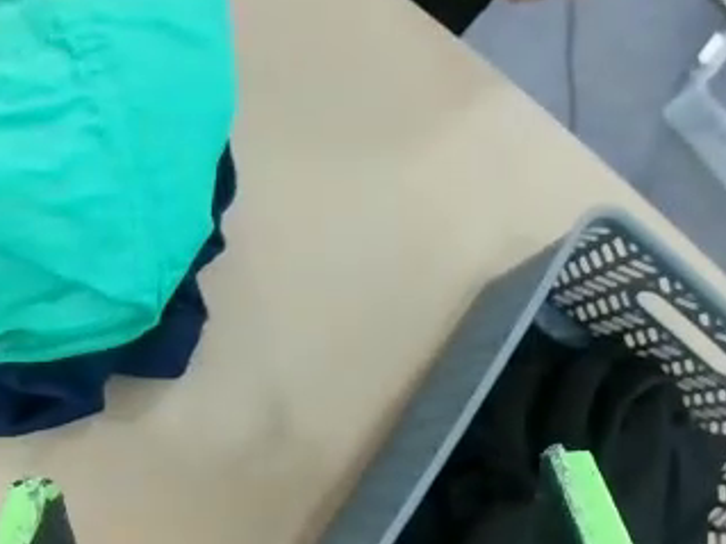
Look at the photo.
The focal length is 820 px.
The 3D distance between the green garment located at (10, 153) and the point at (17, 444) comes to 7.2 inches.
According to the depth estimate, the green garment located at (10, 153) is 12.8 inches from the camera.
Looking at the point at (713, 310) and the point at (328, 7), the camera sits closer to the point at (713, 310).
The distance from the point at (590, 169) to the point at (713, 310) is 6.4 inches.
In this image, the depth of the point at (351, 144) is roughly 20.3 inches.
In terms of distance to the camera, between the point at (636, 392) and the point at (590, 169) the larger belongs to the point at (590, 169).
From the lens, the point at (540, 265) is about 16.5 inches away.
